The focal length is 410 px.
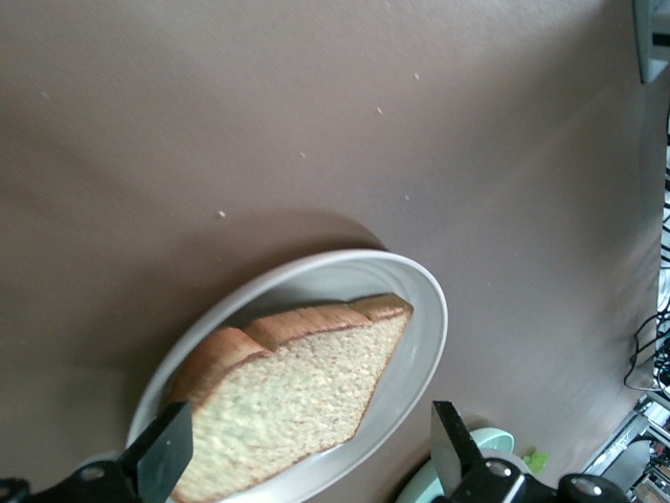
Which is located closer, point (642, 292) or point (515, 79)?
point (515, 79)

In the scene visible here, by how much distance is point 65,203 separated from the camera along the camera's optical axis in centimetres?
14.0

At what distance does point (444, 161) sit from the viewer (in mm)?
232

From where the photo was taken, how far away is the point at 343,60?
0.557ft

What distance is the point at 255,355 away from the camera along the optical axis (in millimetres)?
181

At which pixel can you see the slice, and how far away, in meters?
(293, 398), 0.217 meters

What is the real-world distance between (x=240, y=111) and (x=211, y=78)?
0.016 m

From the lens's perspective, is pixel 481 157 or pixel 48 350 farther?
pixel 481 157

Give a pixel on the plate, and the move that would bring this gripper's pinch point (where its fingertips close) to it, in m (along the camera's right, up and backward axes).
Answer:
(425,313), offset (0.067, 0.024, -0.101)

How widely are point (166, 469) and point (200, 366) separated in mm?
51

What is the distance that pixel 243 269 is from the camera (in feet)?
0.635

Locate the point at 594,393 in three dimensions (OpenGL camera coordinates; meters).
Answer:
(0.485, -0.260, -0.762)

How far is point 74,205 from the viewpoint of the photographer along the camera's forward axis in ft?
0.466

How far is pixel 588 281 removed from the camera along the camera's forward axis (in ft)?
1.480

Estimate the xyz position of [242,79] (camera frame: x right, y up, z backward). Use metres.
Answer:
(-0.036, 0.066, -0.152)

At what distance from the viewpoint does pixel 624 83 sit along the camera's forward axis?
0.963 feet

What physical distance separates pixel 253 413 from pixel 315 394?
39mm

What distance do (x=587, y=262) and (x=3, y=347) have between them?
47.5 centimetres

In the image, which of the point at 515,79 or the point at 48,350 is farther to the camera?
the point at 515,79
